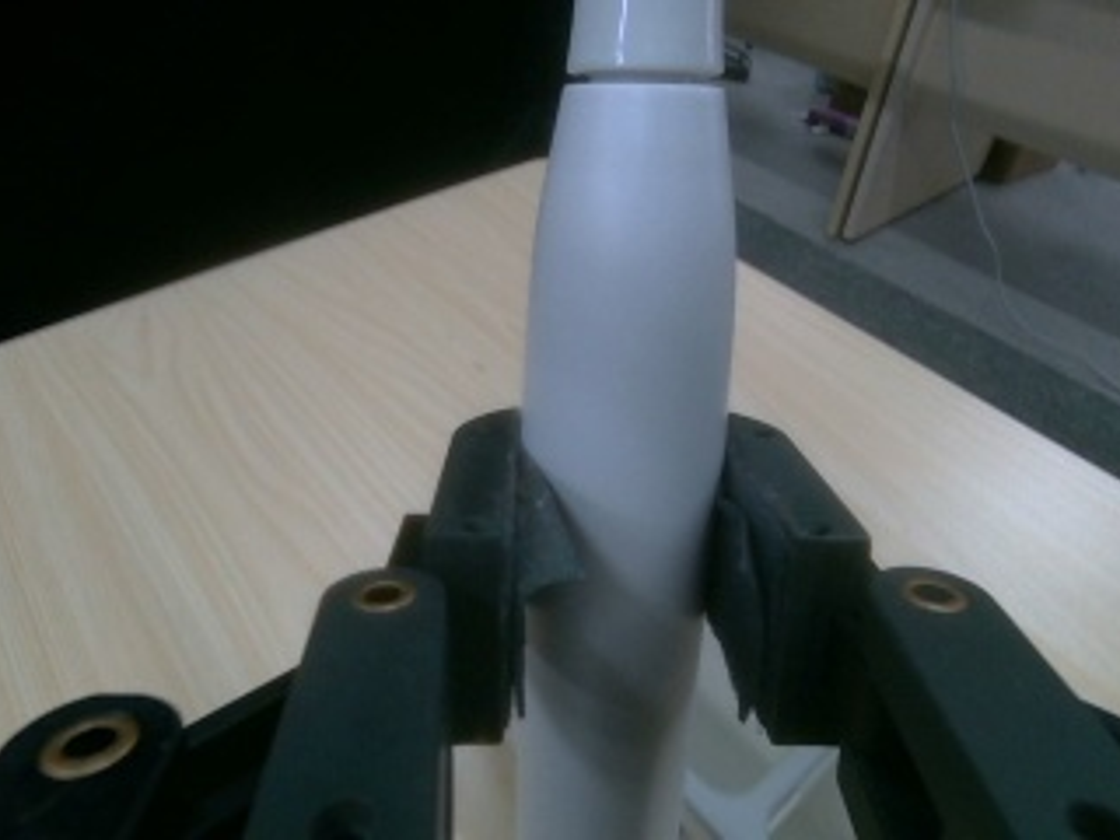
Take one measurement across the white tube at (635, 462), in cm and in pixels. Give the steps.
True size ≈ 2.2 cm
Edge pixels: (533, 455), (718, 469)
Size in the image = √((718 - 533)² + (469 - 455)²) = 186 px
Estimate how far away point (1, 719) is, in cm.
28.5
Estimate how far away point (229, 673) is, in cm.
29.9
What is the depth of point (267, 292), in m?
0.477
